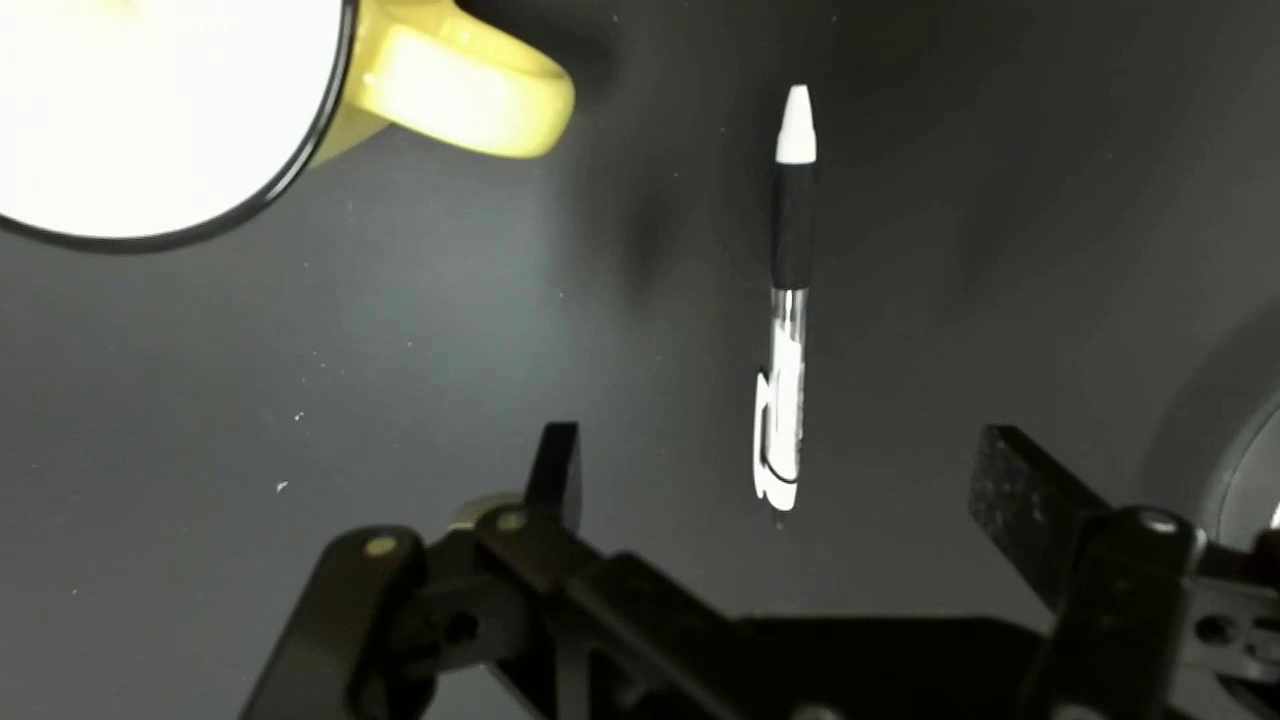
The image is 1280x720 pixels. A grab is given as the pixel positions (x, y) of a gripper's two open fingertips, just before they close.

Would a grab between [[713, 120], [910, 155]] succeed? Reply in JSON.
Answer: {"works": false, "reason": "off_balance"}

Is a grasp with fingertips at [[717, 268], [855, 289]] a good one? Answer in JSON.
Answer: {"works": true}

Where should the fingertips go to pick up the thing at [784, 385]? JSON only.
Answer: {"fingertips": [[722, 312], [852, 327]]}

